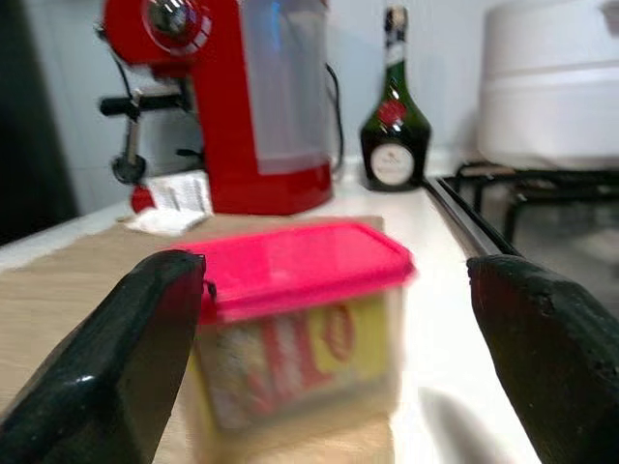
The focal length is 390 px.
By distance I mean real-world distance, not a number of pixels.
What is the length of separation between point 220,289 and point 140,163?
45.9 centimetres

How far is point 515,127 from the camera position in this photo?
40.3 centimetres

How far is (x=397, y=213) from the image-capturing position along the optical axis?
453 mm

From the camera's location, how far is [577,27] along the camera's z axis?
0.346 metres

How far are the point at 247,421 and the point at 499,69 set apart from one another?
42.1cm

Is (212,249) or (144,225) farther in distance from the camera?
(144,225)

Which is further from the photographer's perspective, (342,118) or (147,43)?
(342,118)

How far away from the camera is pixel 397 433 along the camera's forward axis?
14.7 cm

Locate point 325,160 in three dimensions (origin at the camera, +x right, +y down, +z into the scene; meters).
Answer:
(0.023, -0.086, 0.509)

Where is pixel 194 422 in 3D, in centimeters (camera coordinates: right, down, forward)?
(-4.3, 7.4, 14.8)

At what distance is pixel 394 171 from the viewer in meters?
0.527

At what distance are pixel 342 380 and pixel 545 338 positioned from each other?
0.097 m

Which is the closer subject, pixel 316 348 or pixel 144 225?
pixel 316 348

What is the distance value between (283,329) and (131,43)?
1.399ft

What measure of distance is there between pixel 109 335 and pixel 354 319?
0.309 feet

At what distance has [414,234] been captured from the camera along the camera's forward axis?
0.371 meters

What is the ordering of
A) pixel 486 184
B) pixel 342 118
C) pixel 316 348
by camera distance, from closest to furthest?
pixel 316 348, pixel 486 184, pixel 342 118

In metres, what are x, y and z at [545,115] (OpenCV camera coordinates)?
(0.230, -0.108, 0.377)

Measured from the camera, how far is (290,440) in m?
0.143

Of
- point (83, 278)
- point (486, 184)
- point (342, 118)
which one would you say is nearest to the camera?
point (83, 278)

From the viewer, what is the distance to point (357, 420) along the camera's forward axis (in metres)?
0.149

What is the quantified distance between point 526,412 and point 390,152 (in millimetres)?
467

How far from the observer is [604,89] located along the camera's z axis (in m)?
0.349
